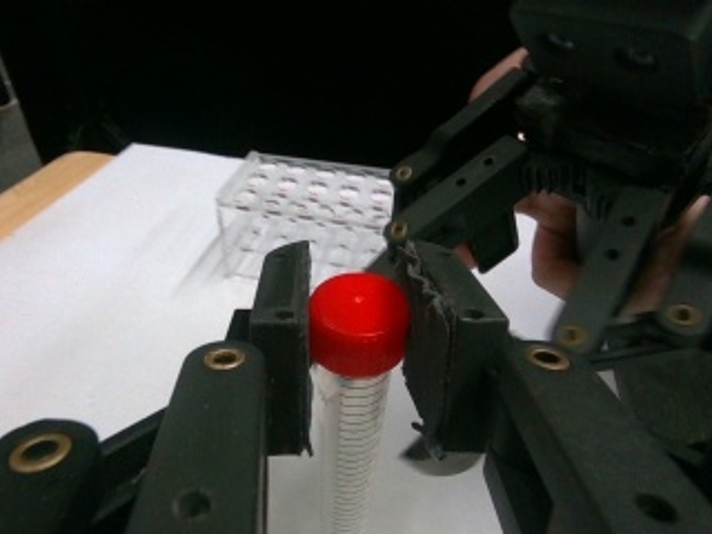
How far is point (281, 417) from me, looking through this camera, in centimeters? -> 7.9 cm.
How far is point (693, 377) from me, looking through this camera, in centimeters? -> 116.0 cm.
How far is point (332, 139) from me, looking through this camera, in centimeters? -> 101.5 cm.
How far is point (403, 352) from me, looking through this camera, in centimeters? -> 9.4 cm.
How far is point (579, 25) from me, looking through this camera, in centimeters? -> 13.1 cm.
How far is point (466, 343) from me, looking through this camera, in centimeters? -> 7.5 cm.
